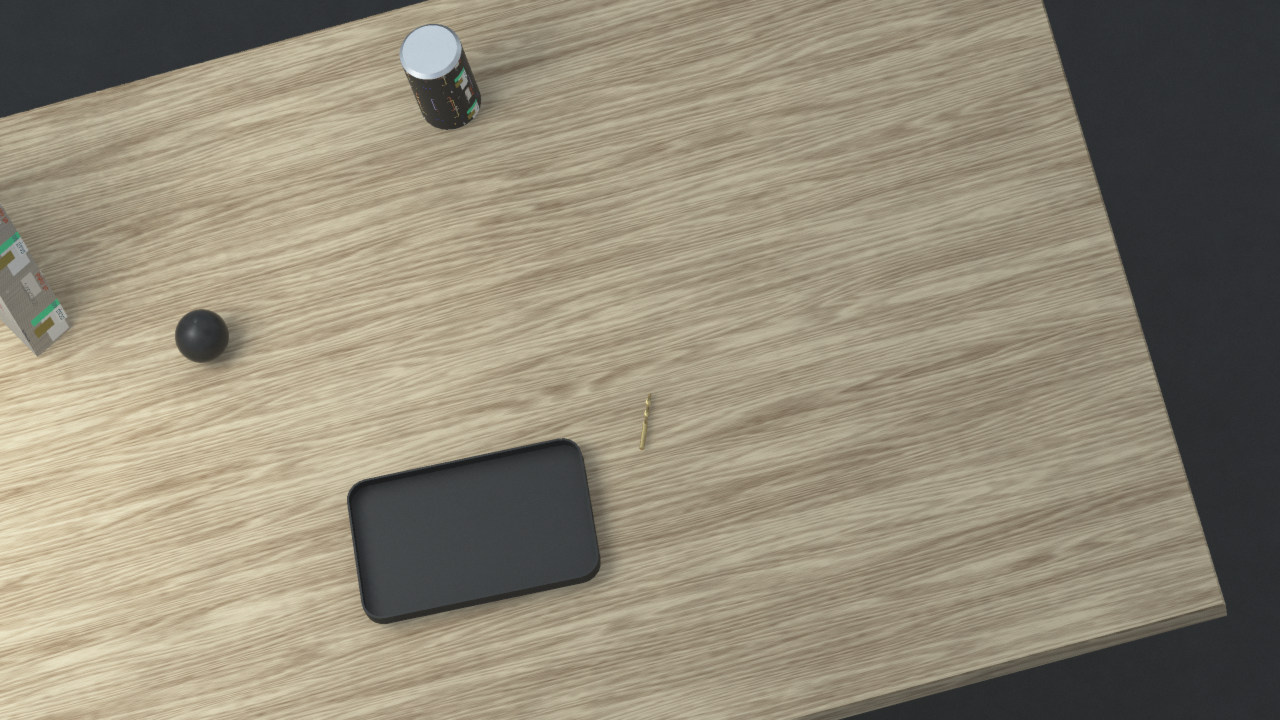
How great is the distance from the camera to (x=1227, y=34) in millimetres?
5967

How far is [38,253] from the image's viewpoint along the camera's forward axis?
533.1 cm

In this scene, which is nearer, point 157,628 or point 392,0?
point 157,628

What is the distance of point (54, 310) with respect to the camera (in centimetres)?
523.8

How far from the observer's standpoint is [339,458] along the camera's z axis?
5.171 m

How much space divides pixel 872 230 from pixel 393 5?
1.158 meters

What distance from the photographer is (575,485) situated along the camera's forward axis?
511.2cm

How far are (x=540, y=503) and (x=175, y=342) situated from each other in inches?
17.04

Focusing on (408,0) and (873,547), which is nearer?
(873,547)

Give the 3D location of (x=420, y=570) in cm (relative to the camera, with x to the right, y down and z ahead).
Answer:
(-22.4, 21.5, 509.8)

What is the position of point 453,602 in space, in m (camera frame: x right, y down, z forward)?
(-0.189, 0.246, 5.064)

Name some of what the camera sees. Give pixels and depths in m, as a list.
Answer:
- tray [473, 531]: 5.108 m
- ball [201, 335]: 5.196 m

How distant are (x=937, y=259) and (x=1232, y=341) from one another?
2.434ft

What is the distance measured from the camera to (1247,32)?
234.80 inches

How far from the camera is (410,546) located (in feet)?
16.770

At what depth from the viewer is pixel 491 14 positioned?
5371mm

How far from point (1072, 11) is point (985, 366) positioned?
102.0 centimetres
